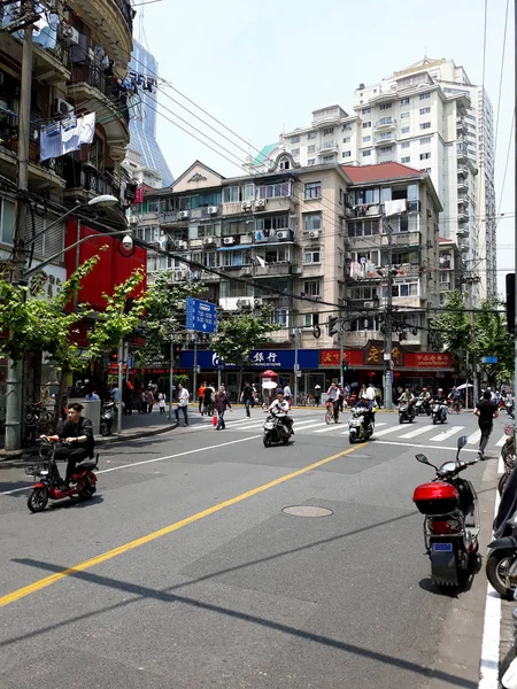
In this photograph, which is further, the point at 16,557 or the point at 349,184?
the point at 349,184

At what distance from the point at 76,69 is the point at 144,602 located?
2151cm

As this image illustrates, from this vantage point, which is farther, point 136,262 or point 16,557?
point 136,262

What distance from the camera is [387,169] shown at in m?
51.6

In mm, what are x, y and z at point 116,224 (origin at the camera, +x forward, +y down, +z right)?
(24125, -5198, -6143)

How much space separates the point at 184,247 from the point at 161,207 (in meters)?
5.63

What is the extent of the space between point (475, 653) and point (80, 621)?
297cm

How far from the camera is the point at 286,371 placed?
46.4 meters

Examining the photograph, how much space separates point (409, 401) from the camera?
24641mm

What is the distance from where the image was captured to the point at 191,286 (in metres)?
42.0

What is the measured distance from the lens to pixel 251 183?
48344 mm

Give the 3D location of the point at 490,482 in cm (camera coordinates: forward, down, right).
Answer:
(1080, 268, 449)

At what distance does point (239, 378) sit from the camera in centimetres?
4572

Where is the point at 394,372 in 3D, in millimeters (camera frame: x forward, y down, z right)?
(45312, 2289, 11070)

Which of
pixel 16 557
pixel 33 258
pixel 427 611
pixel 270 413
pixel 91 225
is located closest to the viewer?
pixel 427 611

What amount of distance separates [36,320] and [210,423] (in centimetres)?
1256

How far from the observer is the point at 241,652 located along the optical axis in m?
3.94

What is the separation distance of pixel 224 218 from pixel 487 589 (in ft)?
151

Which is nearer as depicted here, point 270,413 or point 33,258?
point 270,413

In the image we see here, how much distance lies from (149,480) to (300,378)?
3586 cm

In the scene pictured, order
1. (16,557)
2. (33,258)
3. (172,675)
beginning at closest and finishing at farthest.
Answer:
(172,675) → (16,557) → (33,258)

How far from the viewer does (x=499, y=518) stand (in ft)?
17.2

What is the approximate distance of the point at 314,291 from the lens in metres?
46.6
